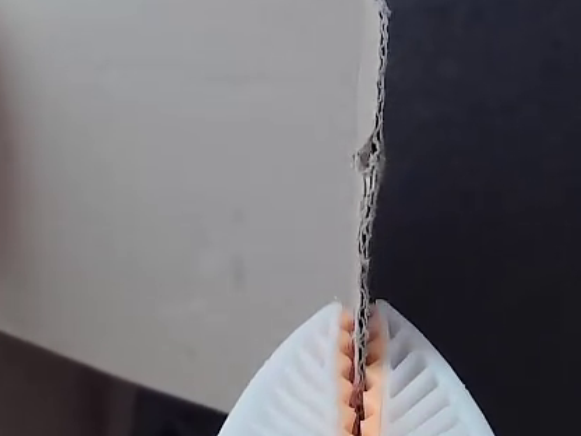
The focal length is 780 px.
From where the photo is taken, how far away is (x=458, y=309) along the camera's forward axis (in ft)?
0.874

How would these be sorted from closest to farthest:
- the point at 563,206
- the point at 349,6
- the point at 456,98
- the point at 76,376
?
the point at 349,6 < the point at 563,206 < the point at 456,98 < the point at 76,376

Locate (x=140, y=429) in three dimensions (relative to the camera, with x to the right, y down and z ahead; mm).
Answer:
(-68, 94, 323)

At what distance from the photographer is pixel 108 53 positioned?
0.716 feet

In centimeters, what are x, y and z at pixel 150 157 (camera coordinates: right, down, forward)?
(-3.9, -1.7, 21.2)

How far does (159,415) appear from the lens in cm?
31.5

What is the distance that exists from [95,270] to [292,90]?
0.085m

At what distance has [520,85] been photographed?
0.268 m

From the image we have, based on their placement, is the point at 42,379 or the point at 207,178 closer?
the point at 207,178

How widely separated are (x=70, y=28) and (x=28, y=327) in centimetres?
10.0

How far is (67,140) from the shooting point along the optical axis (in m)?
0.229

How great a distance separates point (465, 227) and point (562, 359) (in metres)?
0.060

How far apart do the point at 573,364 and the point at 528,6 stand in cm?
13.4

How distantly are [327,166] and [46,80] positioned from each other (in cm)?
10.6

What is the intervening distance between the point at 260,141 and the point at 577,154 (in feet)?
0.404

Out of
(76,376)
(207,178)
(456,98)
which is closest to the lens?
(207,178)

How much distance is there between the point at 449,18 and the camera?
0.941ft

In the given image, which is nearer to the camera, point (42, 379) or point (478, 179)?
point (478, 179)

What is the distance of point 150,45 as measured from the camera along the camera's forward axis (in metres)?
0.210

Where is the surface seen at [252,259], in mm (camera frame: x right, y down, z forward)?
(-10, 10, 196)

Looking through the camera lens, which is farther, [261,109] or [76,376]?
[76,376]

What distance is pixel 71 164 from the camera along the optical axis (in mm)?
229

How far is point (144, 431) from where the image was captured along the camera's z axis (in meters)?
0.321
